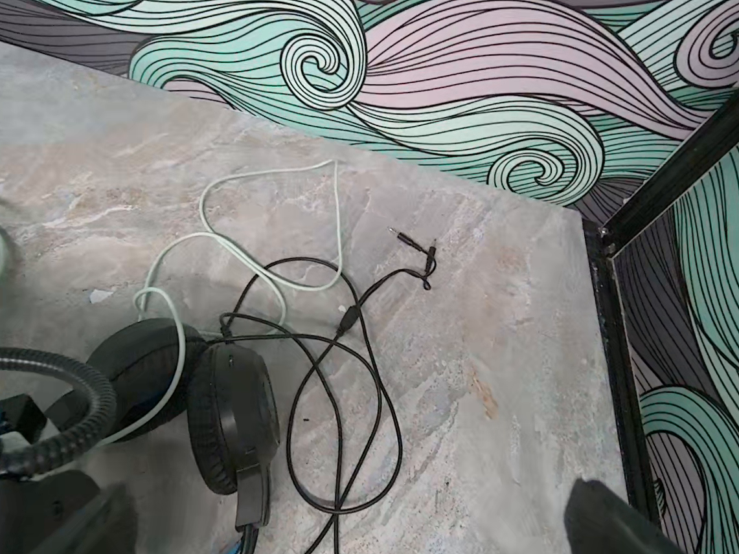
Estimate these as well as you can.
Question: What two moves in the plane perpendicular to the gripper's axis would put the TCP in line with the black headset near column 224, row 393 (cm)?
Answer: Left: 9.0 cm / down: 13.9 cm.

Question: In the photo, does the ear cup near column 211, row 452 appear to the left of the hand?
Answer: Yes.

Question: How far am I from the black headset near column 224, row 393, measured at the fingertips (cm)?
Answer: 24.6 cm.

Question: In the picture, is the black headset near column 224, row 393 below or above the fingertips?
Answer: Above.

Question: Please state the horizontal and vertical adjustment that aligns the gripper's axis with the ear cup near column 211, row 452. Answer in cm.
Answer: Left: 9.7 cm / down: 16.8 cm.

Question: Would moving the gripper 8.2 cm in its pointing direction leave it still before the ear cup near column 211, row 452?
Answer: Yes.

